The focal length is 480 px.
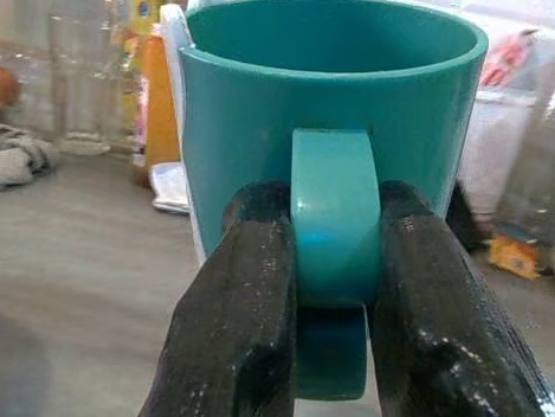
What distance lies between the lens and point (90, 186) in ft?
1.62

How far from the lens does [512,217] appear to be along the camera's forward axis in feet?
1.68

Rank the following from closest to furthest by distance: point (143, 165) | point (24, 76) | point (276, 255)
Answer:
point (276, 255)
point (143, 165)
point (24, 76)

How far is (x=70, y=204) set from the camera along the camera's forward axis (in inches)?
17.71

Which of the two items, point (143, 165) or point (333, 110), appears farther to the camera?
point (143, 165)

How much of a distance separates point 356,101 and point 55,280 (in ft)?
0.99

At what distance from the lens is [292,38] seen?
0.16m

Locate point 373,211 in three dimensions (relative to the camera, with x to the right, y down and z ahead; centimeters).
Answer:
(1.5, 0.0, 7.6)

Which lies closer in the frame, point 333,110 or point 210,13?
point 333,110

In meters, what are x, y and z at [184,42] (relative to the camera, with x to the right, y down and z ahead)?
(-0.021, -0.038, 0.109)

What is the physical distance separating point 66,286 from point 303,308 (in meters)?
0.29

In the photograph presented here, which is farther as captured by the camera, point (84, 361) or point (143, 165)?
point (143, 165)

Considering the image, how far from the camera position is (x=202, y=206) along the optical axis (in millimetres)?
129

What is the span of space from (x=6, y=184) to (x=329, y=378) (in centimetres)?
44.5

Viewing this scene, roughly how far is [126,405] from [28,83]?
0.51 meters

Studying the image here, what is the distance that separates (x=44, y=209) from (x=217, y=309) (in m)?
0.42

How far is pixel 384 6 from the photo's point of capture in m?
0.16

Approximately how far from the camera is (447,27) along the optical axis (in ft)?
0.46

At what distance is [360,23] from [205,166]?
0.269ft

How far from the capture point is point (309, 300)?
0.08 m

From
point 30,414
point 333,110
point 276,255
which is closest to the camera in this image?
point 276,255

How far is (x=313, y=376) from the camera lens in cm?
8.8

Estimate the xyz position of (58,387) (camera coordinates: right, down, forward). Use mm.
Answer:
(-109, 89, 249)
